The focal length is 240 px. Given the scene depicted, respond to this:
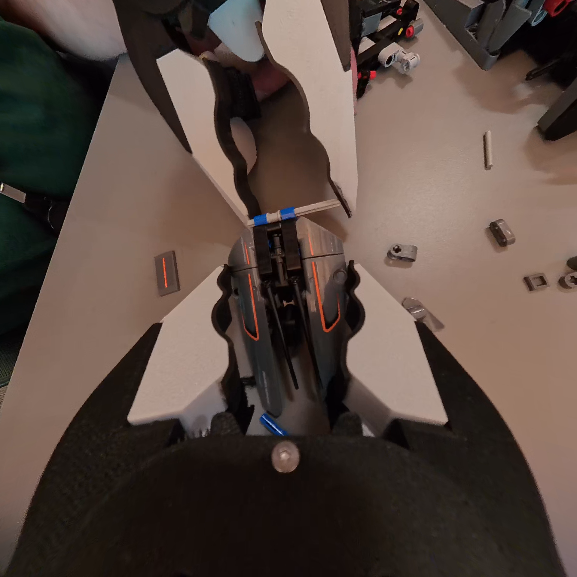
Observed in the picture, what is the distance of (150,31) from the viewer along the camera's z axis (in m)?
0.111

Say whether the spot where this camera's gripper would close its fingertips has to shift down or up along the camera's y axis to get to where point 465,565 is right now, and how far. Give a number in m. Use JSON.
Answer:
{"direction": "down", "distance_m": 0.057}

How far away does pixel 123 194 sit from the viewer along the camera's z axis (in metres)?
0.212

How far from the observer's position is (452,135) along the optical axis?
15.6 centimetres

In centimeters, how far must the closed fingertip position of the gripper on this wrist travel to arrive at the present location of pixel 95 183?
20.7

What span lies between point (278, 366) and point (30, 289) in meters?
0.234

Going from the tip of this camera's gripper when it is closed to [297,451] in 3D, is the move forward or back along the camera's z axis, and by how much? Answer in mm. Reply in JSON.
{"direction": "back", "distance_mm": 101}

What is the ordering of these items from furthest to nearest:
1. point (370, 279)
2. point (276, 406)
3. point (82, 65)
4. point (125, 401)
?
1. point (82, 65)
2. point (276, 406)
3. point (370, 279)
4. point (125, 401)

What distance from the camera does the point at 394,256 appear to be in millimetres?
142

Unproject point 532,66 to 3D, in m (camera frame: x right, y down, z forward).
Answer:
(0.155, -0.140, 0.153)

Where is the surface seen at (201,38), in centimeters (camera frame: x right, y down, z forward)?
(-4.1, -11.8, 11.4)

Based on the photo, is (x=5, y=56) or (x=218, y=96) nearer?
(x=218, y=96)

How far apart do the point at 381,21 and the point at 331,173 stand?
0.149m

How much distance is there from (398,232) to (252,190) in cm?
10.8

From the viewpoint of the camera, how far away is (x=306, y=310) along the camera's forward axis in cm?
13.2

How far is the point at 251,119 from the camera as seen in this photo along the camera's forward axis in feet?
0.634

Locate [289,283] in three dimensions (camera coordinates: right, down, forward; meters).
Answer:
(0.001, -0.003, 0.131)

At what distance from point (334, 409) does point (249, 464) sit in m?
0.095

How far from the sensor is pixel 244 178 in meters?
0.149

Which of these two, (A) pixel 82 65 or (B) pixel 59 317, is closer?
(B) pixel 59 317

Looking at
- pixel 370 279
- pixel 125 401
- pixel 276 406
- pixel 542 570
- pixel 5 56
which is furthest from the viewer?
pixel 5 56

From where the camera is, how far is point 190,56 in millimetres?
113

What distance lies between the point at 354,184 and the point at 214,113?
0.081 m

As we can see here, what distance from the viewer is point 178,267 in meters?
0.183

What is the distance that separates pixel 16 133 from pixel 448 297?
0.335 meters

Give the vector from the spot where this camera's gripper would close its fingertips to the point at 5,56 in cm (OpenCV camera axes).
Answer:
(-22.0, -16.5, 3.5)
